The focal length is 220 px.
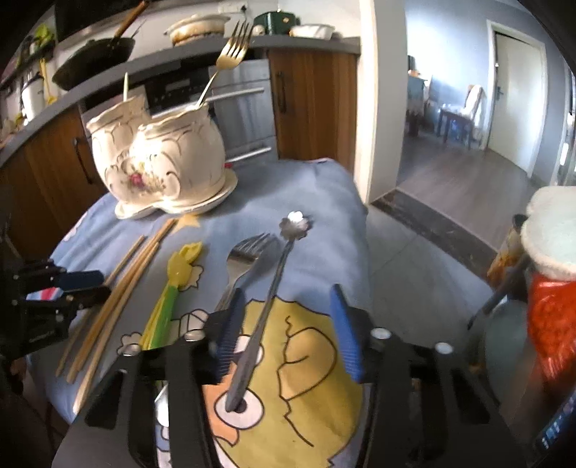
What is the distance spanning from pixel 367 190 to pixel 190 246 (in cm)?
102.1

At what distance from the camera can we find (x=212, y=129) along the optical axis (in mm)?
198

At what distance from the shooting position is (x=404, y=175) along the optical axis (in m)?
1.34

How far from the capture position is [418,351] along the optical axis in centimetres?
6.3

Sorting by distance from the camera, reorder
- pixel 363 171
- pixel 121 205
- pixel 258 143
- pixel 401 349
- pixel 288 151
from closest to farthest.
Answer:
1. pixel 401 349
2. pixel 121 205
3. pixel 258 143
4. pixel 288 151
5. pixel 363 171

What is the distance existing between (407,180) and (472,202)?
494mm

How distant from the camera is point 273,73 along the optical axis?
57.9cm

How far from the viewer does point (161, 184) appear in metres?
0.20

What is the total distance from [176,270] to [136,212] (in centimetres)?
13.1

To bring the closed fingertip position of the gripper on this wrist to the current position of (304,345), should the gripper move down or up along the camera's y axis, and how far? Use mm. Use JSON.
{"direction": "down", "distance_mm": 29}

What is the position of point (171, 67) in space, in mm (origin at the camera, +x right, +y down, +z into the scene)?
(-340, -497, 435)

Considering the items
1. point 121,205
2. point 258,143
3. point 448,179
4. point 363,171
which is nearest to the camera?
point 121,205

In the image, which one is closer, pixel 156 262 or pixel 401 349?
pixel 401 349

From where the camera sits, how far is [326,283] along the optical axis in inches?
6.26

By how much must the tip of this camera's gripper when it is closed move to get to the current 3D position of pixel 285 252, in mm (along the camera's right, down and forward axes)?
(-4, -24, 57)

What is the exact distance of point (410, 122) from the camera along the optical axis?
2023 millimetres

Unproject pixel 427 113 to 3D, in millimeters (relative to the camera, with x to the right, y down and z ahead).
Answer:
(1882, -1684, 2206)

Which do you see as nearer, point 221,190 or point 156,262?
point 156,262

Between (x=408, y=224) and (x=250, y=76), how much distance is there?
35.99 inches

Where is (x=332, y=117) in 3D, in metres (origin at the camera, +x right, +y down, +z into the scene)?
(0.182, -0.504, 0.814)

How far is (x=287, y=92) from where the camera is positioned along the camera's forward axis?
2.130 ft

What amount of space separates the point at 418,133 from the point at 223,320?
2989 mm

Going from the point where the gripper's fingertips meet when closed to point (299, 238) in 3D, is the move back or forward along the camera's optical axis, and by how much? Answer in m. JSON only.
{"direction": "forward", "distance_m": 0.068}

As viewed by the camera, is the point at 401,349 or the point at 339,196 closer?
the point at 401,349

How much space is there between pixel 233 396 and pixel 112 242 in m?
0.24

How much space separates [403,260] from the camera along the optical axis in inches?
31.48

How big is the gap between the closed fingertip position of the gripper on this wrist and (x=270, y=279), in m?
0.04
